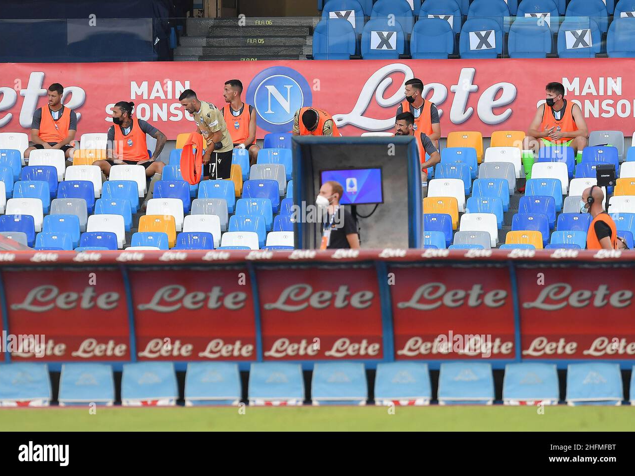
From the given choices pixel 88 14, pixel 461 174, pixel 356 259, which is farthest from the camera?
pixel 88 14

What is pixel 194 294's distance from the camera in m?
7.99

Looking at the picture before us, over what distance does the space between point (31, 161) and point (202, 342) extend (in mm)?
7821

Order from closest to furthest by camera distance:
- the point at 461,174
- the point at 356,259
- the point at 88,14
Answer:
the point at 356,259
the point at 461,174
the point at 88,14

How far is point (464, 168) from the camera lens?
1377 cm

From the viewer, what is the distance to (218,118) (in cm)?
1353

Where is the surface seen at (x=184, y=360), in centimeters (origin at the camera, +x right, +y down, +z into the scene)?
(-110, 101, 804)

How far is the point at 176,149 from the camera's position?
48.5 ft

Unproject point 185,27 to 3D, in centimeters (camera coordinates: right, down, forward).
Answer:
(-236, -375, 1725)

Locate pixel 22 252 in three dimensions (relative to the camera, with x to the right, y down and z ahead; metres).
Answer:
(-2.39, 0.12, 7.85)

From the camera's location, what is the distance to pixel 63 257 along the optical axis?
766 cm

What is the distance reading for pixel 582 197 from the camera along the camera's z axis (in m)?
9.66

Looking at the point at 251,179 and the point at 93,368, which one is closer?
the point at 93,368

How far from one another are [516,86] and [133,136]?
19.4 feet

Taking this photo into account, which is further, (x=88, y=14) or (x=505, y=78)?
(x=88, y=14)

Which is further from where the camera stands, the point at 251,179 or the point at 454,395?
the point at 251,179

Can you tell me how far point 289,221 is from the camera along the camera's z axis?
41.9ft

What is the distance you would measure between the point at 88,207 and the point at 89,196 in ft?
0.50

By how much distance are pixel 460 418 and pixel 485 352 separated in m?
0.66

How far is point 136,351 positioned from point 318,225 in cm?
215

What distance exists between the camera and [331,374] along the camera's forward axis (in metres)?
7.92

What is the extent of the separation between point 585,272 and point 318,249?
2.54m

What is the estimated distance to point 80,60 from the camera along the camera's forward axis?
15.5 metres
